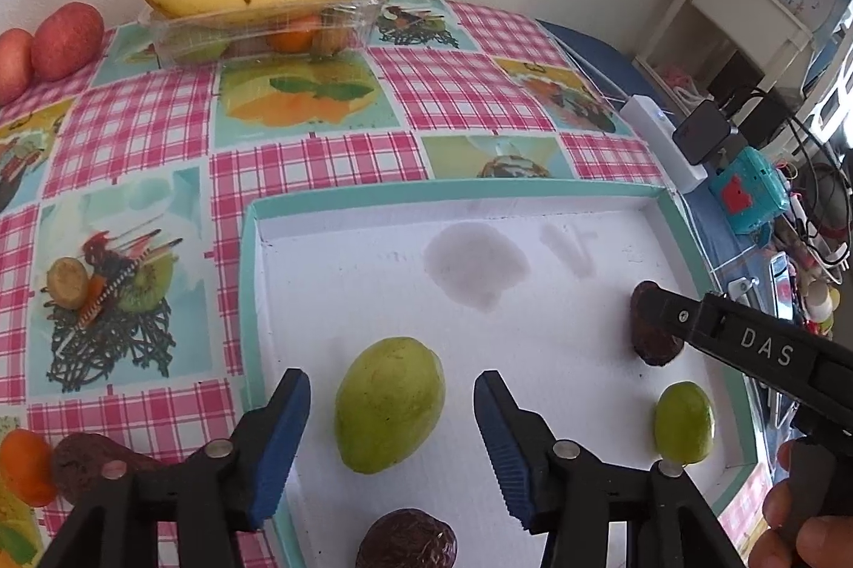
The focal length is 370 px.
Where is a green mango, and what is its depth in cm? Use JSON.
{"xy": [387, 405], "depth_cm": 11.9}
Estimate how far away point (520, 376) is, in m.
0.17
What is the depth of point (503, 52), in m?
0.32
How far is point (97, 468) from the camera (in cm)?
9.6
